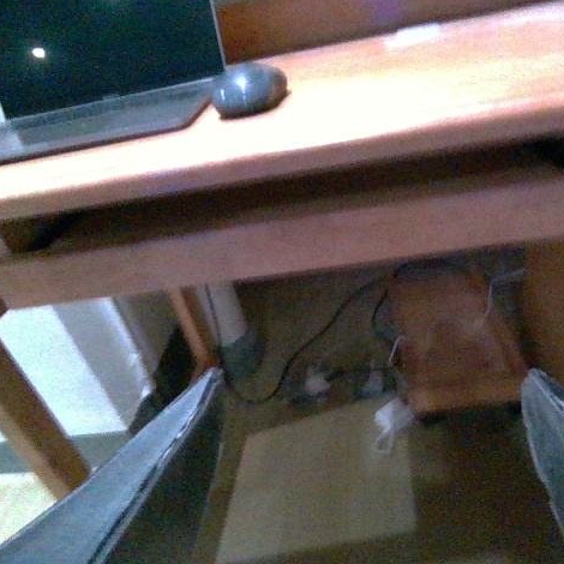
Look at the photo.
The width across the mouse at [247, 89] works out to 0.069 m.
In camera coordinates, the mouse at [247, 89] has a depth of 0.420 m.
